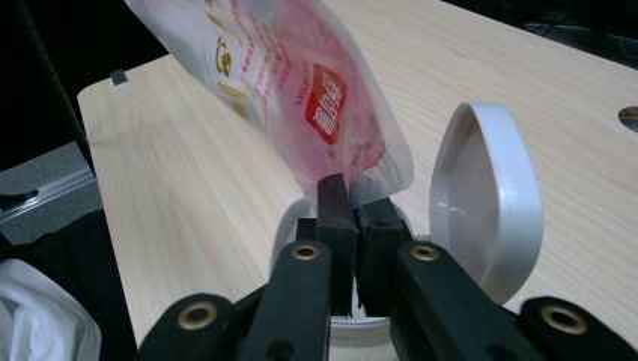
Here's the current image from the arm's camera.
[request] Please verify whether the lens is less than 55 centimetres from the surface at (265, 175).
A. No B. Yes
[reply] B. Yes
[request] Please verify whether the lens is less than 20 centimetres from the surface at (85, 331).
A. Yes B. No
[reply] B. No
[request] Please verify whether the lens is less than 20 centimetres from the surface at (249, 143).
A. No B. Yes
[reply] A. No
[request] Please verify whether the lens is less than 50 centimetres from the surface at (190, 149).
A. Yes B. No
[reply] A. Yes
